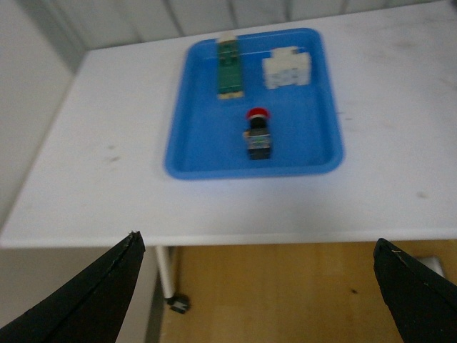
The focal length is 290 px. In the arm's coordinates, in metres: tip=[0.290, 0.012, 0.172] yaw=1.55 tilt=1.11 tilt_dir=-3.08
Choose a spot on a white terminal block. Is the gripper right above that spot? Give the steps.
White terminal block: pixel (288, 67)
Spot straight below the gripper: (271, 320)
Gap right in the image ~ 0.057 m
Gap up in the image ~ 0.374 m
Image right, in the arm's axes = (cos(yaw), sin(yaw)) = (cos(1.55), sin(1.55)) = (0.021, 1.000)
Image up, in the arm's axes = (-sin(yaw), cos(yaw)) = (-1.000, 0.021)
Move = gap right * image right + gap up * image up = 0.057 * (0.021, 1.000) + 0.374 * (-1.000, 0.021) = (-0.373, 0.065) m
Target = tip + move = (0.290, 0.012) + (-0.373, 0.065) = (-0.083, 0.077) m
Length of the move = sqrt((-0.373)**2 + 0.065**2) = 0.379 m
Lined up (within 0.02 m)? 0.379 >= 0.02, so no
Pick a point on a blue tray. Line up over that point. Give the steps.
Blue tray: pixel (207, 144)
Spot straight below the gripper: (271, 320)
Gap right in the image ~ -0.085 m
Gap up in the image ~ 0.260 m
Image right, in the arm's axes = (cos(yaw), sin(yaw)) = (cos(1.55), sin(1.55)) = (0.021, 1.000)
Image up, in the arm's axes = (-sin(yaw), cos(yaw)) = (-1.000, 0.021)
Move = gap right * image right + gap up * image up = -0.085 * (0.021, 1.000) + 0.260 * (-1.000, 0.021) = (-0.262, -0.080) m
Target = tip + move = (0.290, 0.012) + (-0.262, -0.080) = (0.028, -0.068) m
Length of the move = sqrt((-0.262)**2 + (-0.080)**2) = 0.274 m
Lined up already (within 0.02 m)? 0.274 >= 0.02, so no
